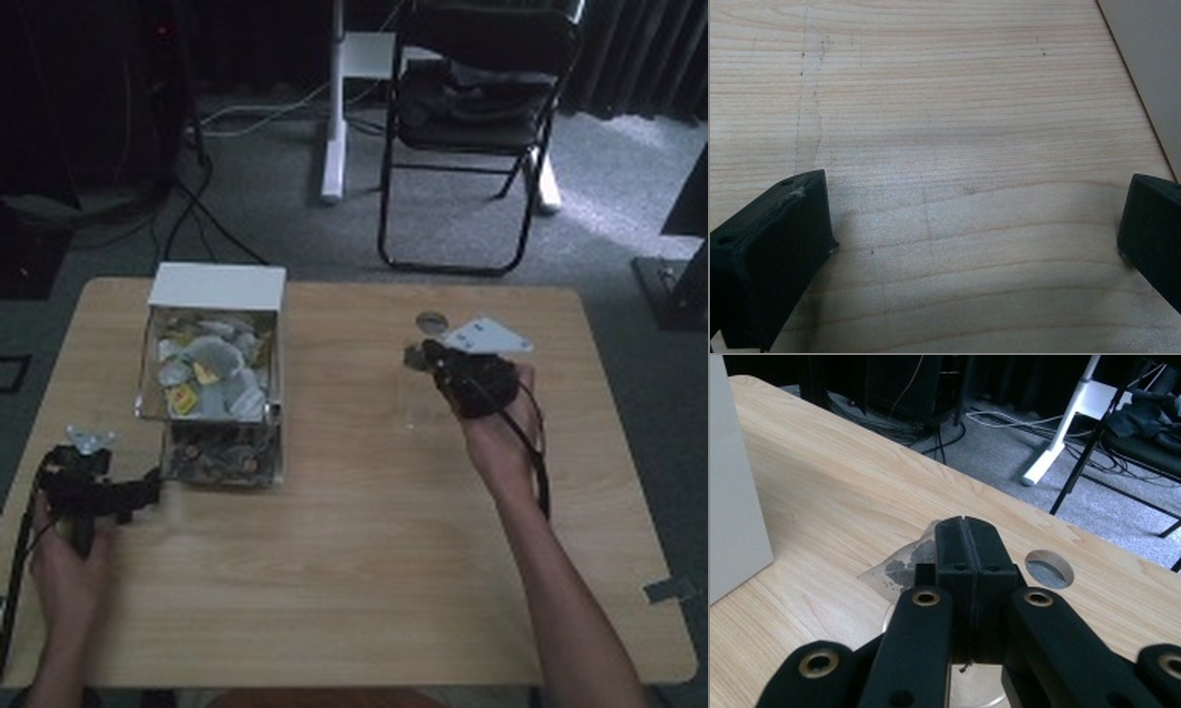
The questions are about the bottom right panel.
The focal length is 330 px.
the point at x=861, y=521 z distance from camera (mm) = 334
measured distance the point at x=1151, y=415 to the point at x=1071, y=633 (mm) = 1122
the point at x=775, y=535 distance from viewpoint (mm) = 300
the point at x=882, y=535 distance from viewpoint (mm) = 325
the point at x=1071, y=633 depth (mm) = 64
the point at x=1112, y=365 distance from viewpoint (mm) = 1588
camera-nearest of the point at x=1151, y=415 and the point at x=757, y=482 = point at x=757, y=482
